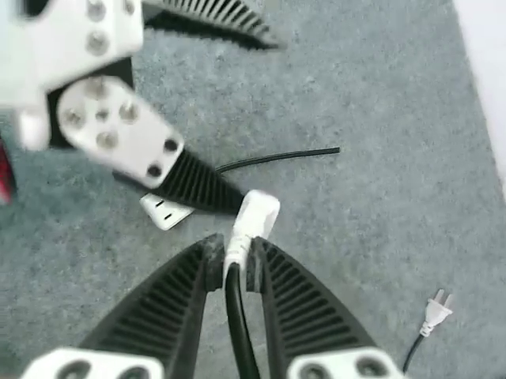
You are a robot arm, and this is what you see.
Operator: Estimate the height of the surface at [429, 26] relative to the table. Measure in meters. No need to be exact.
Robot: About 0.00 m
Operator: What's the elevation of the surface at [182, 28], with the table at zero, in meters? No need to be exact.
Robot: About 0.17 m
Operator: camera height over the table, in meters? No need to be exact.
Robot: About 0.30 m
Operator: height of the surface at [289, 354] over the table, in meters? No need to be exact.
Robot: About 0.23 m
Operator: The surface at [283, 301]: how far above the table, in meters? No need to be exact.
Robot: About 0.21 m
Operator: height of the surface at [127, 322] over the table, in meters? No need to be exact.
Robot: About 0.21 m
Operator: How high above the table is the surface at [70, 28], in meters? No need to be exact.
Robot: About 0.19 m
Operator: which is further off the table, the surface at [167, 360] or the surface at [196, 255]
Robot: The surface at [167, 360]
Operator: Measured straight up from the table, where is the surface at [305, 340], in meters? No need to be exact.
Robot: About 0.23 m
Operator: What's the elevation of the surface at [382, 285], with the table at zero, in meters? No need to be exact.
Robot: About 0.00 m
